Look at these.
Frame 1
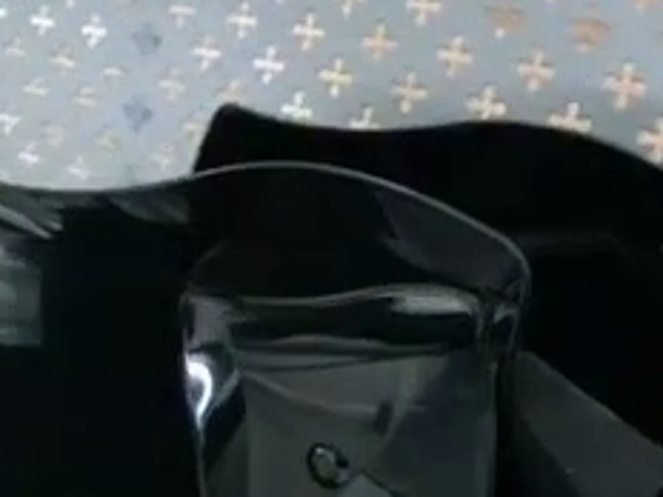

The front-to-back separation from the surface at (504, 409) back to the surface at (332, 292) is 37 mm.
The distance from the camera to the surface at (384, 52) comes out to 175 mm.
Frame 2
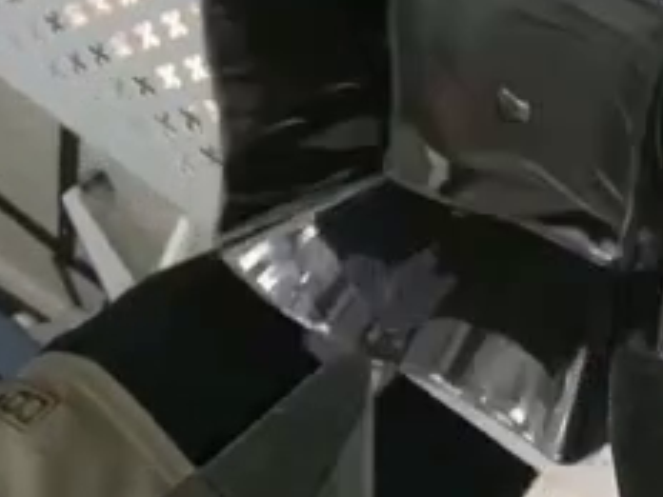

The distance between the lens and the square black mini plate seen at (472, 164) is 182 mm.
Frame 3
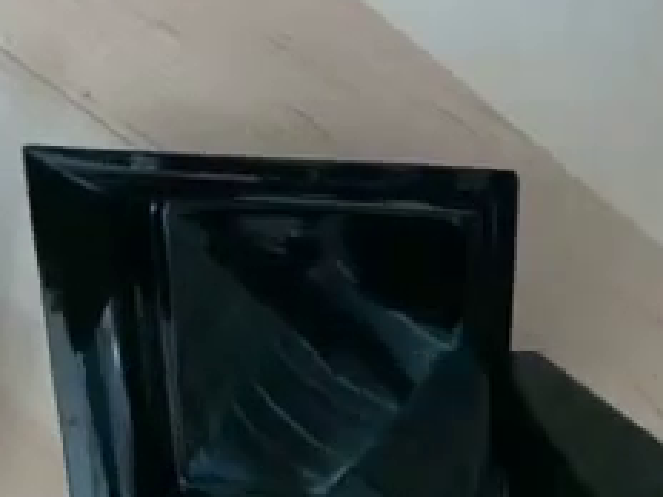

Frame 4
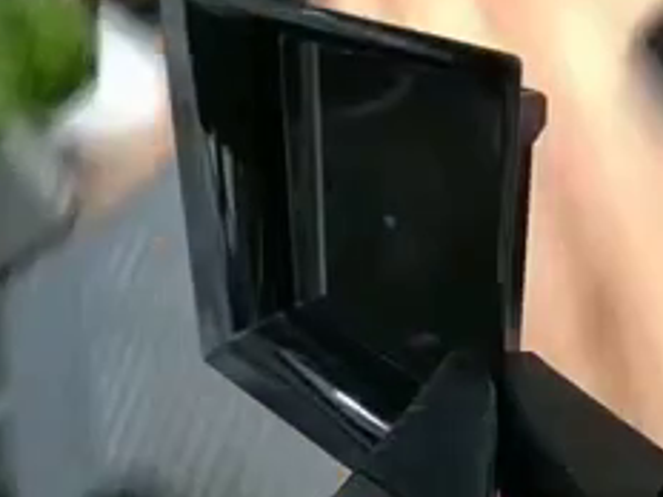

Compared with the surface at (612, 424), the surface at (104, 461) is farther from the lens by 318 mm.
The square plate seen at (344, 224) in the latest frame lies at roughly 147 mm from the camera.
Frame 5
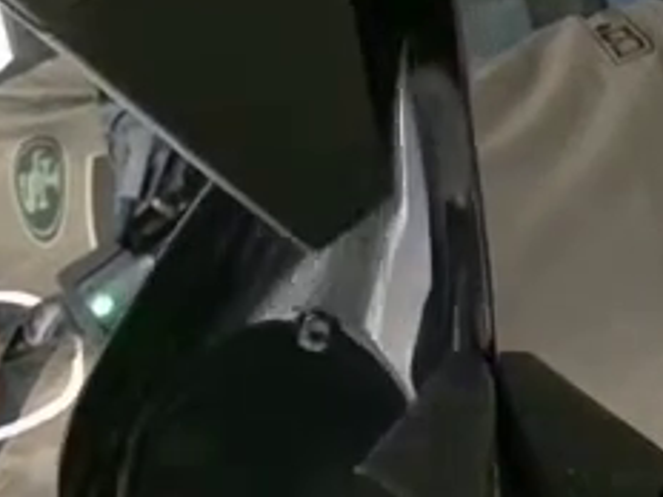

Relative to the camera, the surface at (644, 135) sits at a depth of 751 mm.
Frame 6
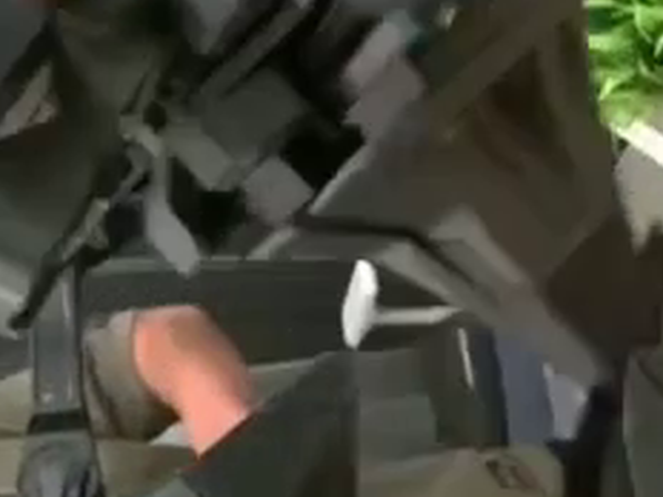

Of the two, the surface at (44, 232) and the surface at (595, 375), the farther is the surface at (595, 375).
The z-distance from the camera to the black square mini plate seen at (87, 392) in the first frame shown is 136 mm.
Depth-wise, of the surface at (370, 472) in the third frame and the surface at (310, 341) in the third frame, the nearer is the surface at (370, 472) in the third frame.
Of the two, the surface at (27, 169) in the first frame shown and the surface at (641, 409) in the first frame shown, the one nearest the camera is the surface at (641, 409) in the first frame shown.
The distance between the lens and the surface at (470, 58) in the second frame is 168 mm.
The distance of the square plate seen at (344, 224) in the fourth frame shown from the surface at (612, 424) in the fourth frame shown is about 71 mm.
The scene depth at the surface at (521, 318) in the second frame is 174 mm.
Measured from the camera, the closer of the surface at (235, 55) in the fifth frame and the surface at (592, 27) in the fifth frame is the surface at (235, 55) in the fifth frame.
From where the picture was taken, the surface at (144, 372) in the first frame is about 135 mm away.
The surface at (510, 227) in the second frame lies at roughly 184 mm from the camera.
